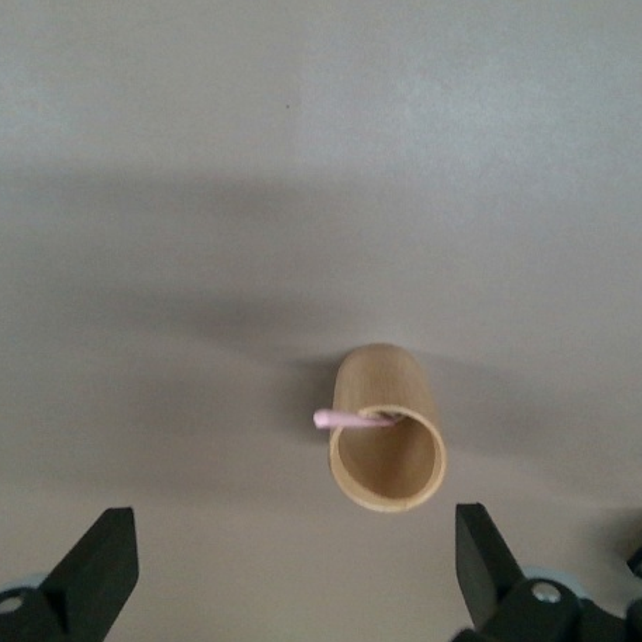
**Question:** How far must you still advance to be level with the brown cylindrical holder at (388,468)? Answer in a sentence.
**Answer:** The fingertips would draw even with the brown cylindrical holder at (388,468) after a forward move of 0.254 m.

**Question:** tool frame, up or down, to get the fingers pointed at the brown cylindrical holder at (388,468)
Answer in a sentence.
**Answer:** For pointing at the brown cylindrical holder at (388,468), the required vertical shift in the gripper's frame is down.

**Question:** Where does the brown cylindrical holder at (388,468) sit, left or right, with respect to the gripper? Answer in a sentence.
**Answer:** The brown cylindrical holder at (388,468) is positioned to the gripper's right.

